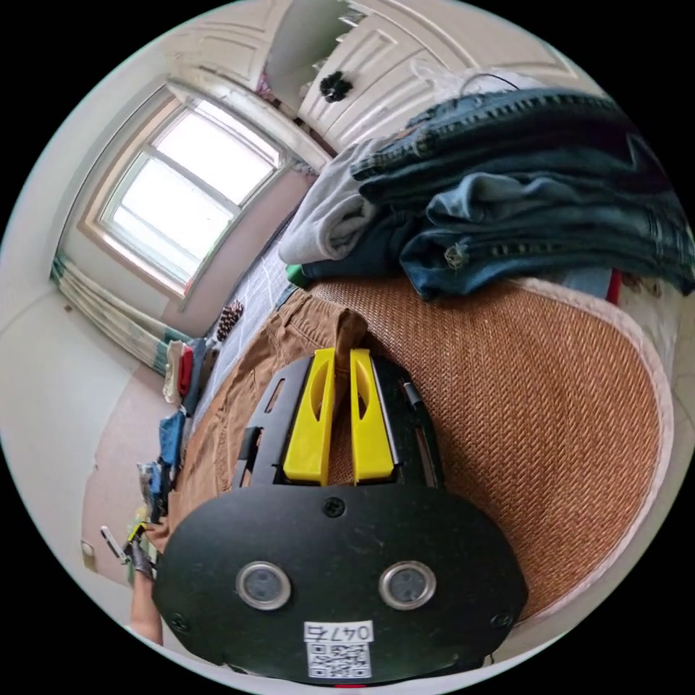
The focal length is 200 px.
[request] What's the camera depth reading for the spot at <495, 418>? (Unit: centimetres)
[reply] 14.4 cm
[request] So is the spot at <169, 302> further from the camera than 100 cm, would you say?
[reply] yes
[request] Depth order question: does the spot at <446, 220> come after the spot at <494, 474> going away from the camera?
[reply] yes
